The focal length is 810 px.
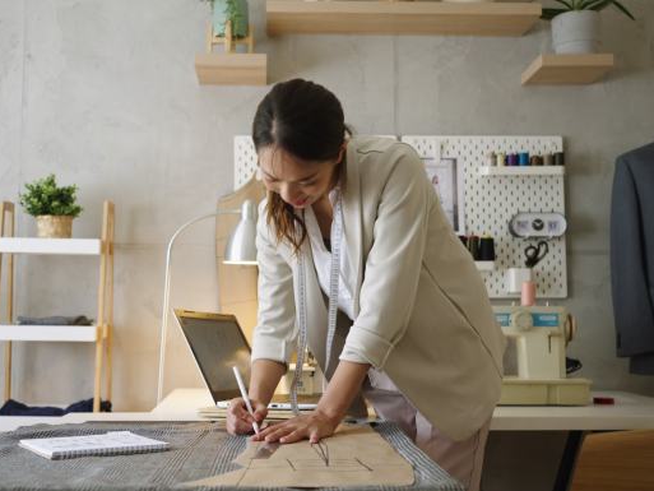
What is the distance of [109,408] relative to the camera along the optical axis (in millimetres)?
2840

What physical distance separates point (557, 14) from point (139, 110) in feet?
5.46

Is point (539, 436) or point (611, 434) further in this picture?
point (539, 436)

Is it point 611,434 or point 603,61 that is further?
point 603,61

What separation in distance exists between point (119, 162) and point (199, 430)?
188cm

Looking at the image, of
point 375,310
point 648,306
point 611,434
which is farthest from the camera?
point 648,306

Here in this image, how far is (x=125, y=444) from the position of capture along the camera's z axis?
1.20 metres

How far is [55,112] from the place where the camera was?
310 cm

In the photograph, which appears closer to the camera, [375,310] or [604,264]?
[375,310]

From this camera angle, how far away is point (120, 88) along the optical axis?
10.3 ft

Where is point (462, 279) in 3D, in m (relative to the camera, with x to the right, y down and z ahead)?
(0.28, 0.07, 1.67)

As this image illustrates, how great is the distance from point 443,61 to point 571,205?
2.50 feet

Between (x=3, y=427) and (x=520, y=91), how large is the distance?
2297 millimetres

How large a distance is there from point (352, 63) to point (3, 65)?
1.38m

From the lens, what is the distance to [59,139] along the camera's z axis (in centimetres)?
310

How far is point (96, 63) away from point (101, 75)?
6 centimetres

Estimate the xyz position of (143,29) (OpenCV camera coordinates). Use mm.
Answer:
(-725, -851, 3157)

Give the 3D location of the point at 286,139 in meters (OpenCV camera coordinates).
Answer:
(-0.07, -0.18, 1.40)

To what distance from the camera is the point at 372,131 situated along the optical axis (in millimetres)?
3188

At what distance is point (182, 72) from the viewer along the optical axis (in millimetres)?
3150

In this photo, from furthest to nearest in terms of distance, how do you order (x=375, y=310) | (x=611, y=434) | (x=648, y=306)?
(x=648, y=306) → (x=611, y=434) → (x=375, y=310)

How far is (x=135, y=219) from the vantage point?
10.2 feet

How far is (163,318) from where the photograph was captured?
2980 mm
